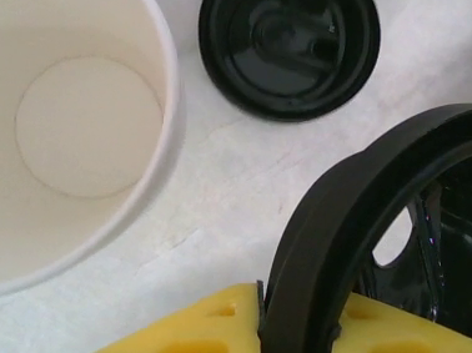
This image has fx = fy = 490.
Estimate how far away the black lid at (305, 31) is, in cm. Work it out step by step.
Real size ≈ 8.9 cm
Edge pixels: (200, 31), (378, 31)
Apparent size = 378 − 200 = 178 px
Distance from the camera = focal length × real size ÷ apparent size = 490 × 8.9 ÷ 178 = 24.5 cm
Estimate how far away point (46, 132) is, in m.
0.23
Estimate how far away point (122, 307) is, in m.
0.25
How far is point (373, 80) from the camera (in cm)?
28.1
